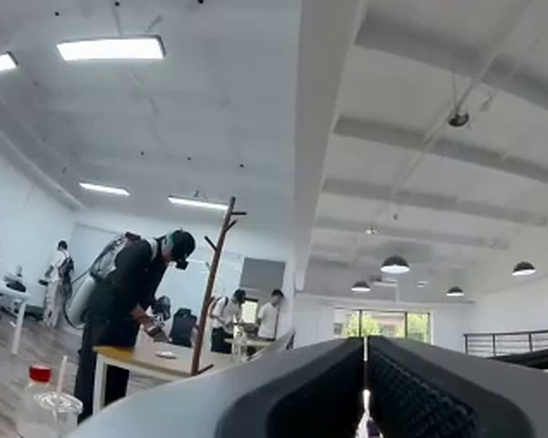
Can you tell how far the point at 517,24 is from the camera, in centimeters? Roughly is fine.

135 centimeters

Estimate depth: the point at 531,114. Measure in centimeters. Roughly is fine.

214 centimeters

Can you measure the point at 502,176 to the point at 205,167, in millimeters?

5685 millimeters

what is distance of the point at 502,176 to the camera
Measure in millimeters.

3352 millimeters

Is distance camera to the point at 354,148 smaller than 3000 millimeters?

No

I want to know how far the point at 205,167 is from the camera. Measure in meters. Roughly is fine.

5.34 meters

